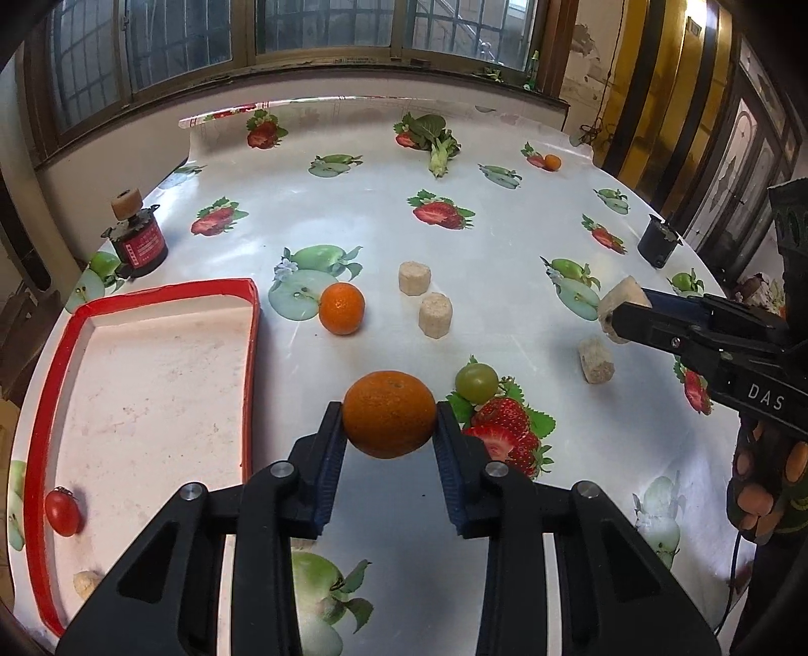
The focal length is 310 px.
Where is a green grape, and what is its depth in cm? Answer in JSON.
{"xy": [475, 381], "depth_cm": 18.9}
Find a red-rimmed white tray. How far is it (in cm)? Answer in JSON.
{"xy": [144, 408], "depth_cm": 17.0}
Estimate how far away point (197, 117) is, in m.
0.344
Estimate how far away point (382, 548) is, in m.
0.141
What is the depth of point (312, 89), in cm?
92.9
